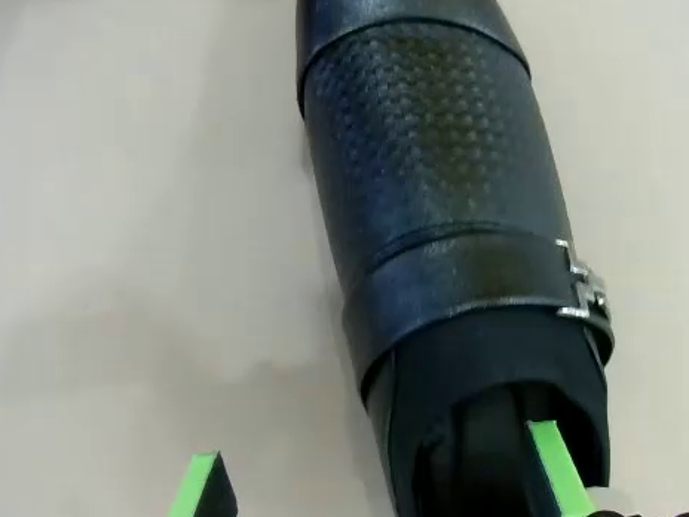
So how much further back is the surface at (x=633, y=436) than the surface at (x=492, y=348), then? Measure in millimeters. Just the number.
99

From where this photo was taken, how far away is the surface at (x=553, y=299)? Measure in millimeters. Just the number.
131

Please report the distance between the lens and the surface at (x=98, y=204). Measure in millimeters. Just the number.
208

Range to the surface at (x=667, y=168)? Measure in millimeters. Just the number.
209

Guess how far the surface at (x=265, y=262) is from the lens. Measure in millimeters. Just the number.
213

